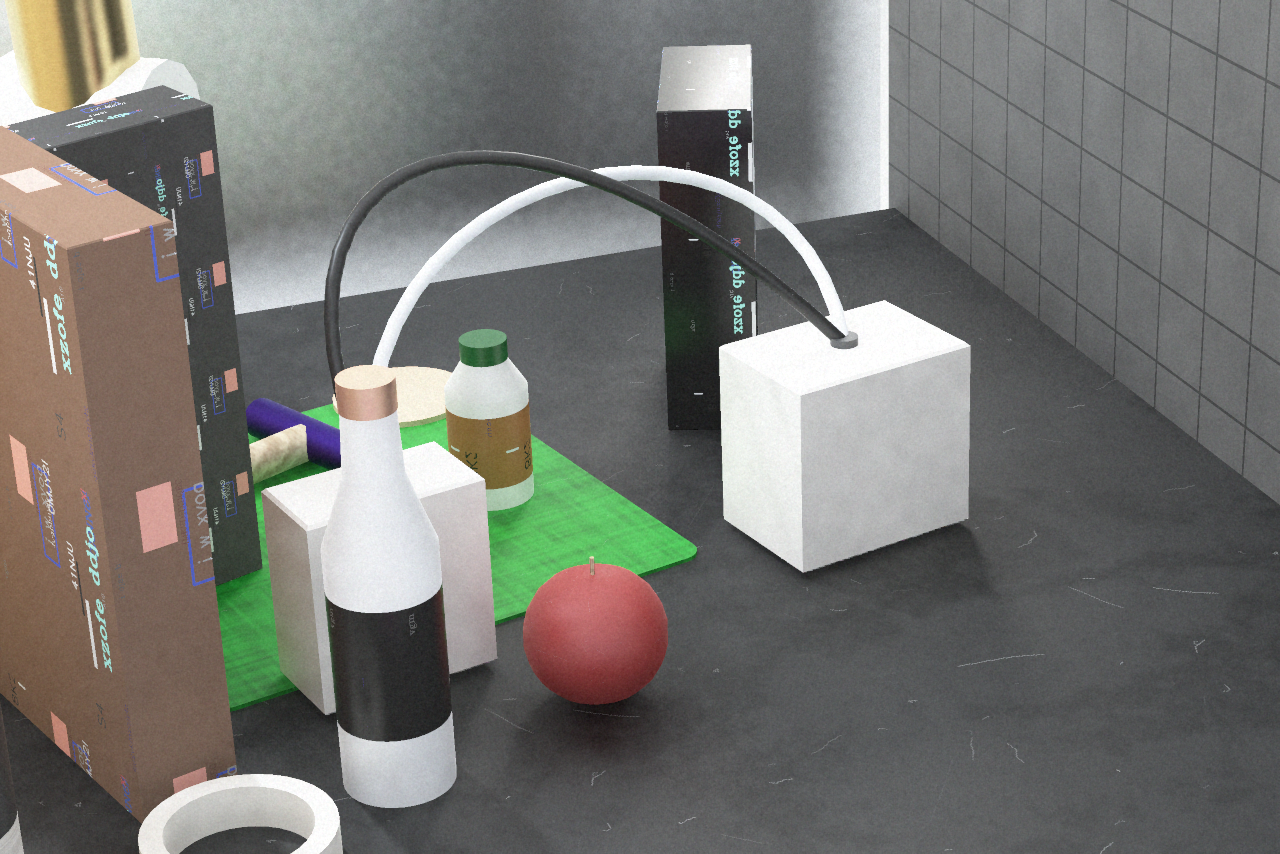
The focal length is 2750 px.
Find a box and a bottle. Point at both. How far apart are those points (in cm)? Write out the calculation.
Box: at (103, 489), depth ≈ 133.7 cm
Bottle: at (385, 609), depth ≈ 137.5 cm
Gap across the image ≈ 14.7 cm
Depth gap = 137.5 − 133.7 = 3.8 cm
Total distance = √(gap across the image² + depth gap²) = √(14.7² + 3.8²) = 15.2 cm
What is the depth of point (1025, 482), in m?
1.741
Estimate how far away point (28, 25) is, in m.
1.757
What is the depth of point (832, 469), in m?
1.617
